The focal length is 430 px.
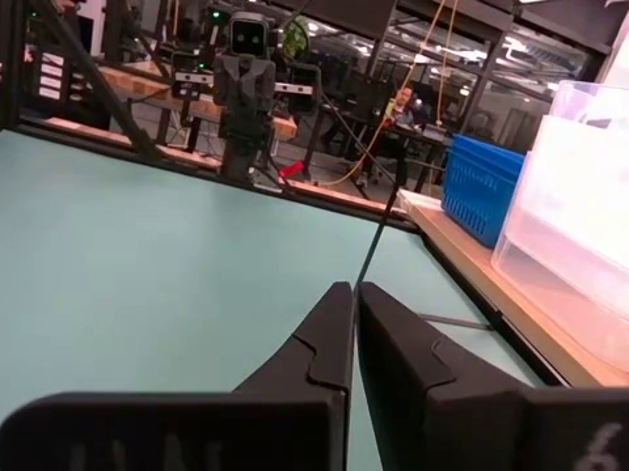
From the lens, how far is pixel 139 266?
429 mm

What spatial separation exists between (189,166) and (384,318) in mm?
728

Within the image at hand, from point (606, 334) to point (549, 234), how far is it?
0.07 meters

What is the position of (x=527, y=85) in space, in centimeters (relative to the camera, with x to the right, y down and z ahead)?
(231.8, -163.2, 458.2)

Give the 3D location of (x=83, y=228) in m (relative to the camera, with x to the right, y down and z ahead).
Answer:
(-0.249, -0.008, 0.463)

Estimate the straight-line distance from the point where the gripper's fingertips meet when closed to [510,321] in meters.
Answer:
0.19

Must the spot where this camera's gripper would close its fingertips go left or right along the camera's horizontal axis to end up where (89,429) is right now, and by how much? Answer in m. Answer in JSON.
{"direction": "left", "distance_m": 0.031}

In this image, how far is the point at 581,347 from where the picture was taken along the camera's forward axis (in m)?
0.21

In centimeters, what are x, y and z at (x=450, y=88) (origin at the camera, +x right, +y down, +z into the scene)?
(139.5, -151.4, 435.6)

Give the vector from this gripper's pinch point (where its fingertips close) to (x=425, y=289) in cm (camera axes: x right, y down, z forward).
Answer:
(14.4, 5.8, 49.0)

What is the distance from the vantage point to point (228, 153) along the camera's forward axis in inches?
29.11

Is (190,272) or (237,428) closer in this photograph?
(237,428)

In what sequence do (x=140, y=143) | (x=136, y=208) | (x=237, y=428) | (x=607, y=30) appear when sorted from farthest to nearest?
(x=607, y=30) → (x=140, y=143) → (x=136, y=208) → (x=237, y=428)

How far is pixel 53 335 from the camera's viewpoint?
0.31m

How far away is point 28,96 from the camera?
0.74 meters

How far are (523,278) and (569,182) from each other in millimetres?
65

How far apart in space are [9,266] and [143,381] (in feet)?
0.56

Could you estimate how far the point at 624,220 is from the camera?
19.6 cm

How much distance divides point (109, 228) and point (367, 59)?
13.026 ft

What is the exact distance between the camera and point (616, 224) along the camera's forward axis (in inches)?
7.87

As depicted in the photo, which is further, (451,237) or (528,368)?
(528,368)

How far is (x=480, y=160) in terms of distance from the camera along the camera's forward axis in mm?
362

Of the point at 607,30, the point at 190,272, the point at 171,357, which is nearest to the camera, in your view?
the point at 171,357

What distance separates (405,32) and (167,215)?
4229 millimetres

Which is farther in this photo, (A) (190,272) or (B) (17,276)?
(A) (190,272)

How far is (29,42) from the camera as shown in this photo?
0.71 m

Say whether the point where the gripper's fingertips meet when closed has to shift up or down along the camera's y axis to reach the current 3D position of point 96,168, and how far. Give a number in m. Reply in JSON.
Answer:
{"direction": "up", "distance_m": 0.120}
